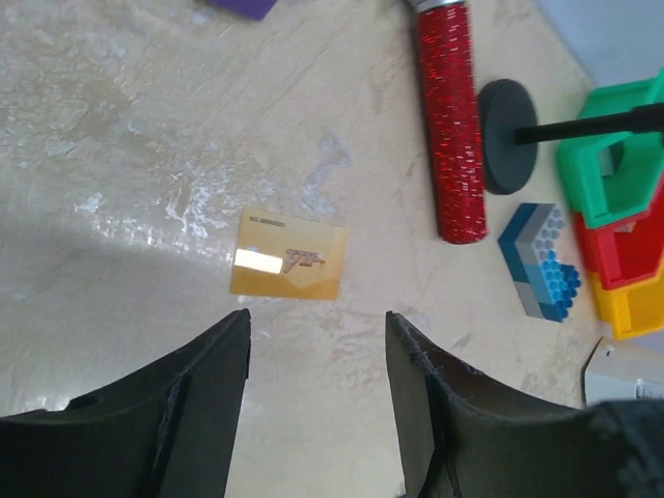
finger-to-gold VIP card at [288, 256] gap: 13 cm
